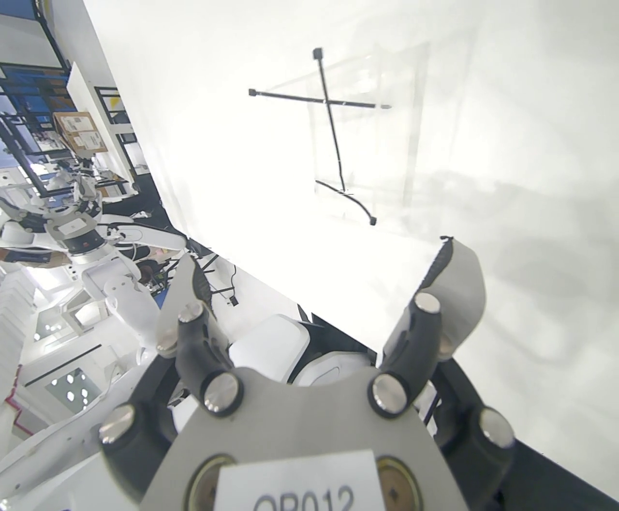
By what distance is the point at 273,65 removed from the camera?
0.645ft

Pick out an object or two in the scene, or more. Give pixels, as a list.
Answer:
- clear rectangular sheet (416, 122)

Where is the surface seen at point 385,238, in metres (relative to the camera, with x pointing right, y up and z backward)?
(0.063, 0.007, -0.189)

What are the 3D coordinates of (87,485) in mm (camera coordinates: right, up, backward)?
(-364, -384, -336)

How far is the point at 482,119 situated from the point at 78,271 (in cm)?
71.8

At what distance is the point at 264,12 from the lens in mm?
181

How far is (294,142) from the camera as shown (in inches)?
8.51

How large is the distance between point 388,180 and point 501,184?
0.222 feet

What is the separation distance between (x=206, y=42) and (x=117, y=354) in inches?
258.58

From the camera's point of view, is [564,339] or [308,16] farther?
[308,16]

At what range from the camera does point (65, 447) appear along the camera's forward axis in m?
0.45

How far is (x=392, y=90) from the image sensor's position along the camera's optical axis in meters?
0.14

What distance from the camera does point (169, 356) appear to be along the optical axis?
0.260ft

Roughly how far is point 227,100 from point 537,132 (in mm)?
292

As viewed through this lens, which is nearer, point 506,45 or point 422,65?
point 506,45

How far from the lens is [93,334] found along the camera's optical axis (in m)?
4.54

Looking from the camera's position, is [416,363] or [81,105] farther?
[81,105]

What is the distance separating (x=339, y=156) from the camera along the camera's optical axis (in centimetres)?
18.5
